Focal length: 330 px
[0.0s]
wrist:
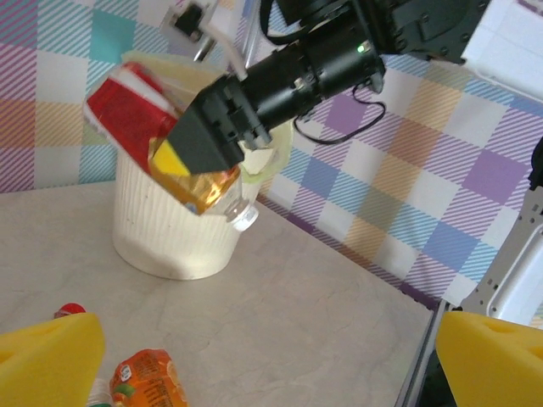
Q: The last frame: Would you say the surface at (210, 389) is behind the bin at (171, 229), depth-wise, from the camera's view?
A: No
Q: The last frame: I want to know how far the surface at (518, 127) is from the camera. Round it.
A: 0.64 m
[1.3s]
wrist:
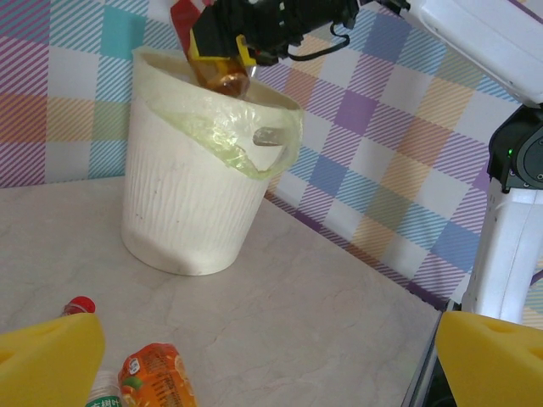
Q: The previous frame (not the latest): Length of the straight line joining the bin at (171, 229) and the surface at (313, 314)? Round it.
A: 0.29 m
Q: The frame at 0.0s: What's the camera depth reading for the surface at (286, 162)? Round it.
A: 0.53 m
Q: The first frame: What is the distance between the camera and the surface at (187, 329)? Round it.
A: 0.46 m
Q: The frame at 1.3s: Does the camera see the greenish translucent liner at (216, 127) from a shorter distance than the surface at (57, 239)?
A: Yes
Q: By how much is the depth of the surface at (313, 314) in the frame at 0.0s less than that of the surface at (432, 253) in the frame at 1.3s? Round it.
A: 0.20 m
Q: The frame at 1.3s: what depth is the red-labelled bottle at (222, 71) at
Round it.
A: 0.42 m
